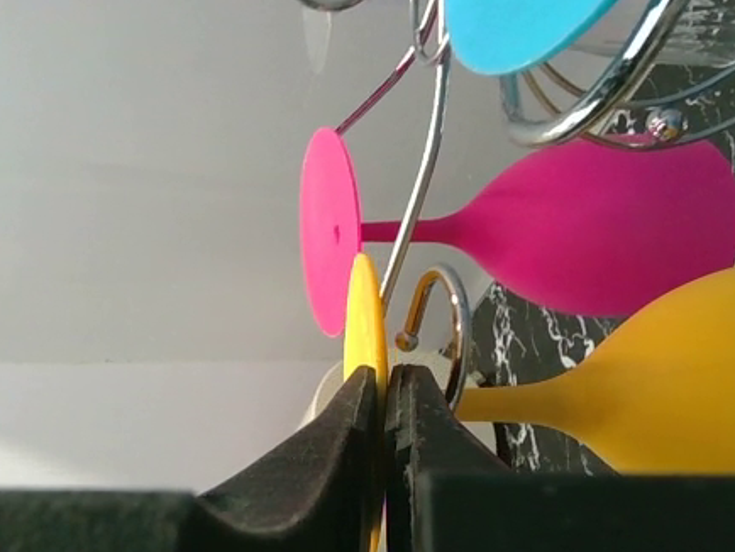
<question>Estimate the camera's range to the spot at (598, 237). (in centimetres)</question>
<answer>24.8</answer>
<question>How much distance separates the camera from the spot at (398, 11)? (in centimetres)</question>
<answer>56.9</answer>
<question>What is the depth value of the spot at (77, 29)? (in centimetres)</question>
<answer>56.6</answer>
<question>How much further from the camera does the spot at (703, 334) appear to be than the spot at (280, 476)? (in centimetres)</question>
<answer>7.8</answer>
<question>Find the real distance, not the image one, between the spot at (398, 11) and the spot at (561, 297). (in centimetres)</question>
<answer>38.3</answer>
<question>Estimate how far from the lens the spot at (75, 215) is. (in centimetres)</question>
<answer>75.8</answer>
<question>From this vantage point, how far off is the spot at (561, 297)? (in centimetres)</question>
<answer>27.0</answer>
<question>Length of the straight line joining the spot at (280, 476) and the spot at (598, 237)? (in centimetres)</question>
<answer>19.7</answer>
